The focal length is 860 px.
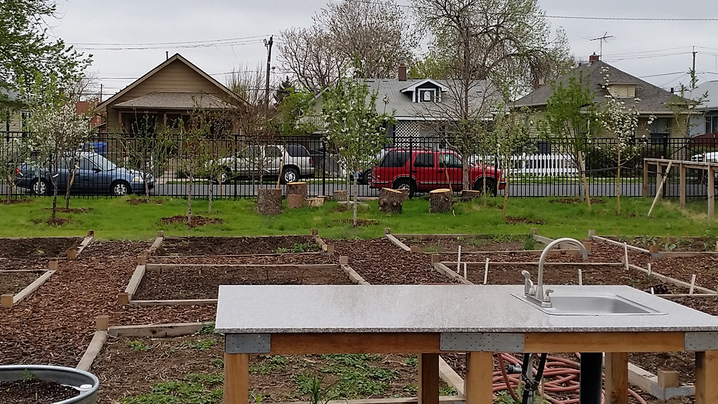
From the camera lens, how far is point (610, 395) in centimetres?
478

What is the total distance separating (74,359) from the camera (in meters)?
6.39

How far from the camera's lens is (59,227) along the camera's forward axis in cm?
1644

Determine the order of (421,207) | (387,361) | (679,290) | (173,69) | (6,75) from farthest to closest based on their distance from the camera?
(173,69) → (6,75) → (421,207) → (679,290) → (387,361)

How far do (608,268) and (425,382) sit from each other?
296 inches

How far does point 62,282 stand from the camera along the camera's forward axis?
999cm

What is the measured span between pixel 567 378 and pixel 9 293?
6265mm

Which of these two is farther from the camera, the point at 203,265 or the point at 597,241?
the point at 597,241

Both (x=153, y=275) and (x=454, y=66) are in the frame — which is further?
(x=454, y=66)

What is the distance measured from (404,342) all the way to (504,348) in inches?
15.9

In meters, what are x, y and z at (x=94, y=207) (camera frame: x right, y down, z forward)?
(-6.07, 0.13, 19.67)

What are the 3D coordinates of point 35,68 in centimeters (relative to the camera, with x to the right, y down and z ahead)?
(-1085, -447, 2871)

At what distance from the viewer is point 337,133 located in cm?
1902

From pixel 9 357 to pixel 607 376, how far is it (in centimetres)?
433

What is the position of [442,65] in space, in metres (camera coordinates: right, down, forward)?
(3.78, -6.21, 39.58)

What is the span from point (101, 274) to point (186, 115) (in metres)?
29.4

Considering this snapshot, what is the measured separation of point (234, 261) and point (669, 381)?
7.60m

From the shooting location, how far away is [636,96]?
167 ft

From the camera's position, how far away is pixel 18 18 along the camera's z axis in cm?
2848

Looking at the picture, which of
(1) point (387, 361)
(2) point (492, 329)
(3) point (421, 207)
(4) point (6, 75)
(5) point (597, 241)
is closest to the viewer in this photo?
(2) point (492, 329)

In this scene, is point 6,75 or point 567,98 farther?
point 6,75

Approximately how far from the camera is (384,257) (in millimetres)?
12310

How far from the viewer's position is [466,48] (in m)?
26.2
